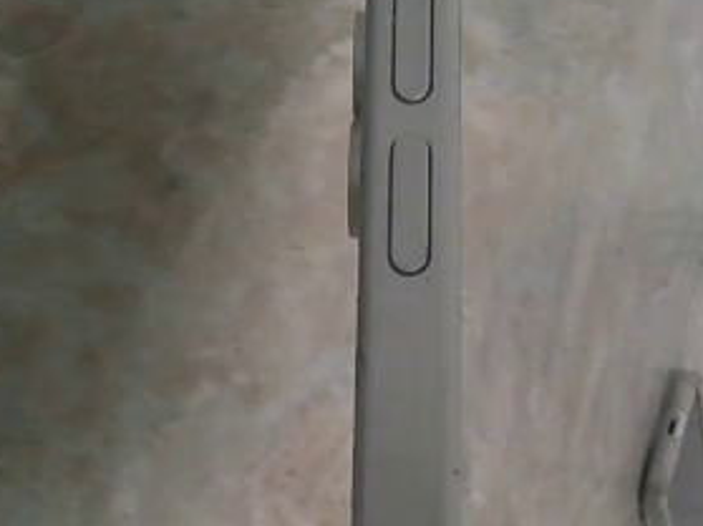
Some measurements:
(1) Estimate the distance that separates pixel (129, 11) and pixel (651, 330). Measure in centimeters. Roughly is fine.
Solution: 32 centimeters
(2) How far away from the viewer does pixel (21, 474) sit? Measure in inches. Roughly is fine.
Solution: 5 inches
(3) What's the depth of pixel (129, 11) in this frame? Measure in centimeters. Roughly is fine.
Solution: 13 centimeters
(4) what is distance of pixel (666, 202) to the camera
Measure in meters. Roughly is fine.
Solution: 0.40 meters
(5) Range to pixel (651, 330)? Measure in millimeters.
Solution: 404 millimeters
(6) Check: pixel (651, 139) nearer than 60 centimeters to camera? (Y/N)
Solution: Y
